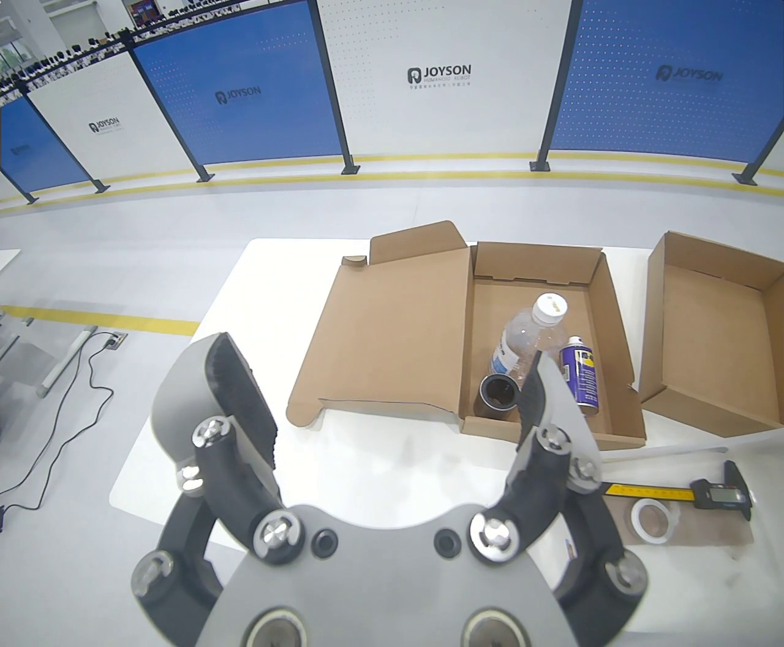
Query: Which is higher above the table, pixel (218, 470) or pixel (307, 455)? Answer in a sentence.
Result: The one that's higher is pixel (218, 470).
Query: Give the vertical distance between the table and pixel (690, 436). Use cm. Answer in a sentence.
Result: Relative to the table, the height of pixel (690, 436) is 0.0 centimetres.
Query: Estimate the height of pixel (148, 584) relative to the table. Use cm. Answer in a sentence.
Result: Pixel (148, 584) is 36.2 centimetres above the table.
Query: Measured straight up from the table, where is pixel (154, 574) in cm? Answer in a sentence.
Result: Pixel (154, 574) is 36.1 centimetres above the table.
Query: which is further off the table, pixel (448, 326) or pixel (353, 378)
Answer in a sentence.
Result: Of pixel (448, 326) and pixel (353, 378), pixel (448, 326) is higher.
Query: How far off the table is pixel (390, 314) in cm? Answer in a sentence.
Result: Measured up from the table, pixel (390, 314) is at 3.2 centimetres.
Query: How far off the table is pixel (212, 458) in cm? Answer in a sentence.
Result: Relative to the table, the height of pixel (212, 458) is 36.1 centimetres.
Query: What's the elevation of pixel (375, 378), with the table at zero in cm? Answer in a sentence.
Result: Relative to the table, the height of pixel (375, 378) is 3.5 centimetres.
